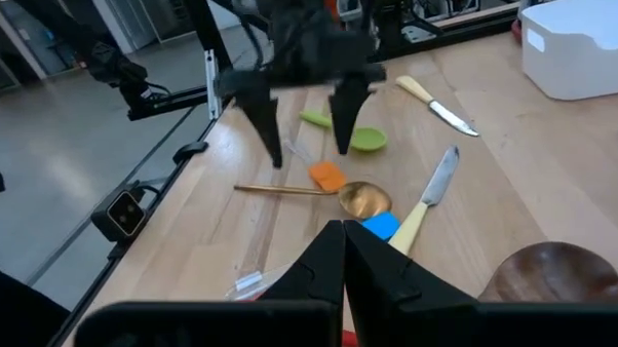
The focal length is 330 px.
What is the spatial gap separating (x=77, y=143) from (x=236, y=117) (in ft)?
12.03

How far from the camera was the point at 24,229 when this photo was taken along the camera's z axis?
226.9 cm

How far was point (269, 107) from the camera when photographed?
318 millimetres

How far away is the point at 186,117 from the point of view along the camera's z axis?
3255 millimetres

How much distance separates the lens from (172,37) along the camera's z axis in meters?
5.57

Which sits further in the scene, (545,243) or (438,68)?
(438,68)

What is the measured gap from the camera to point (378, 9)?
0.64 m

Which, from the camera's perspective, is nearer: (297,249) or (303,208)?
(297,249)

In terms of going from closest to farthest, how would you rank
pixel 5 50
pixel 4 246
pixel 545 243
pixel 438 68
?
pixel 545 243
pixel 438 68
pixel 4 246
pixel 5 50

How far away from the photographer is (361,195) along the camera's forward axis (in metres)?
0.34

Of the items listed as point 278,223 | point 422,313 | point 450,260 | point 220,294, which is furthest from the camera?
point 278,223

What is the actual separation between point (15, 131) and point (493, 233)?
580.5cm

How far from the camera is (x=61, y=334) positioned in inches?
12.25

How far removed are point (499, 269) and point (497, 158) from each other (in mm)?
153

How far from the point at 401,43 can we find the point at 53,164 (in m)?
3.60

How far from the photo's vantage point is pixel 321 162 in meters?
0.43

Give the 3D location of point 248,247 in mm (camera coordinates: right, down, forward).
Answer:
(-62, 76, 339)

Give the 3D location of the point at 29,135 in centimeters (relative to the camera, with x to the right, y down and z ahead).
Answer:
(-353.7, -48.7, 414.5)

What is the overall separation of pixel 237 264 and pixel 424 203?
19.0 centimetres

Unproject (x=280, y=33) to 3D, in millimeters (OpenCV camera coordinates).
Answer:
(-27, -135, 321)

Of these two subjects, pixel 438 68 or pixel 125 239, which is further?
pixel 438 68

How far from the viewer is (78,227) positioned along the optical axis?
2098mm

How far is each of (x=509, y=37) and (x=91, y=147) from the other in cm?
364.7
